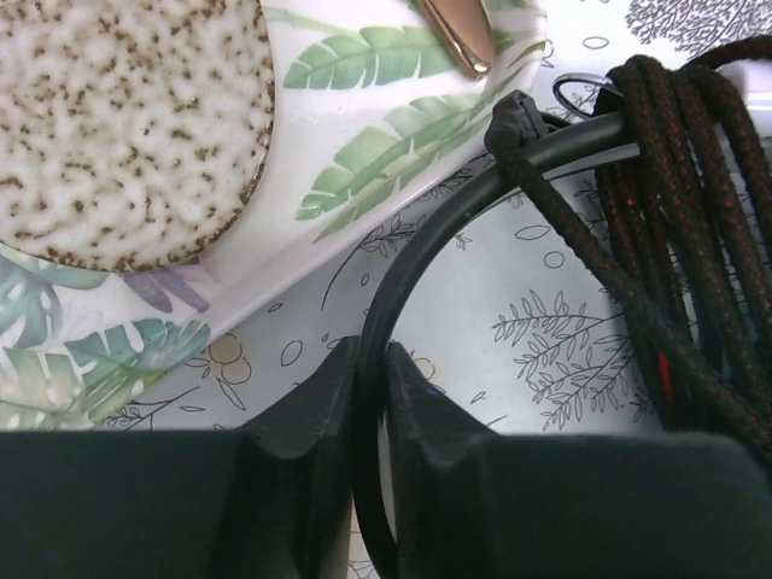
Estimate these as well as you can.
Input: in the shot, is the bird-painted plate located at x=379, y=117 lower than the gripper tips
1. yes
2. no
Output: 2.
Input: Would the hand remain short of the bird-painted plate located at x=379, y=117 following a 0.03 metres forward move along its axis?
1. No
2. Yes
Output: 2.
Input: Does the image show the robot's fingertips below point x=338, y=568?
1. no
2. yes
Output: 1.
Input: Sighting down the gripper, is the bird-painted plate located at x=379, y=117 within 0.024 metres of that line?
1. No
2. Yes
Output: 1.
